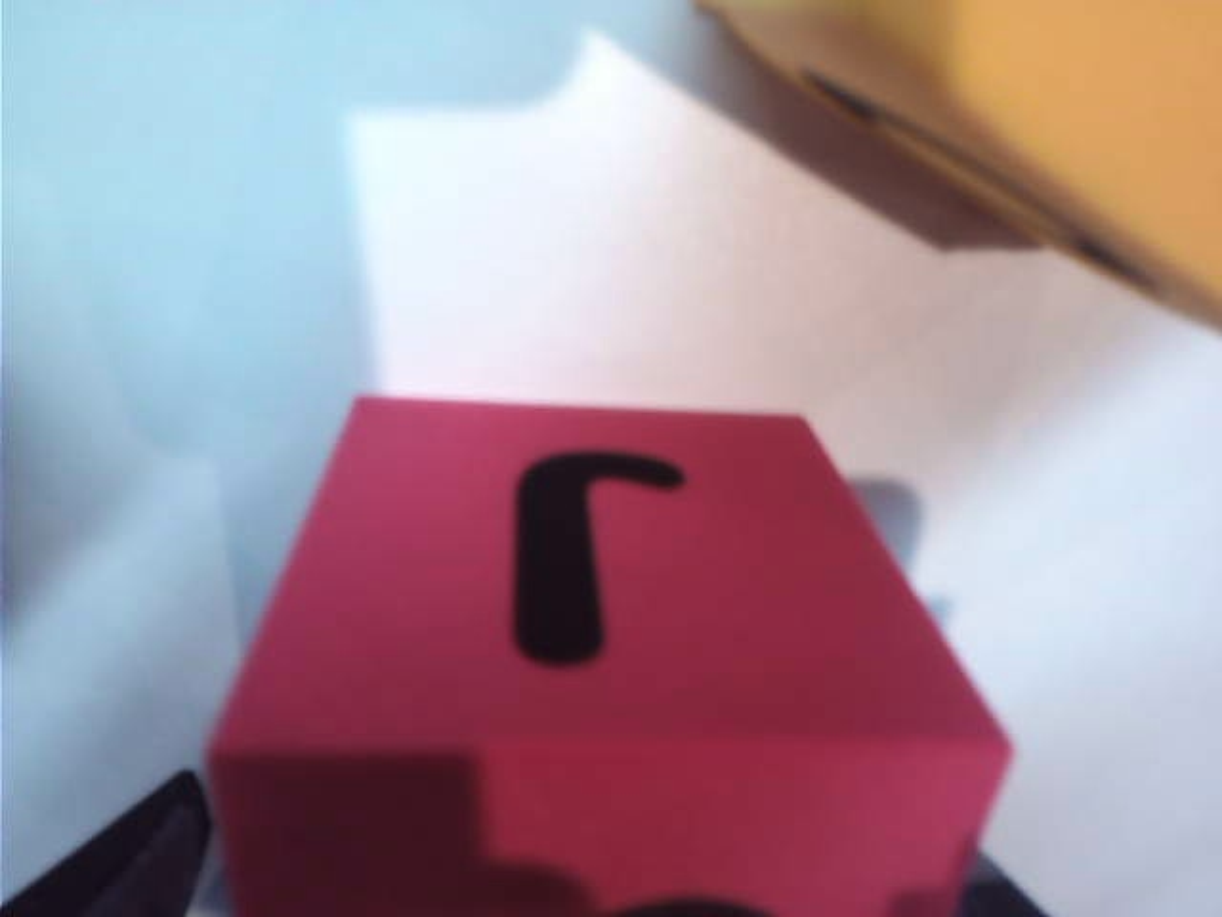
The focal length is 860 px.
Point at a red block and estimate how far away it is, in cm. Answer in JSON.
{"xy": [489, 717], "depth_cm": 5.3}
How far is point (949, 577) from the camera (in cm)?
11.2
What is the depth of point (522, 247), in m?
0.085
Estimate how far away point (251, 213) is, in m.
0.081
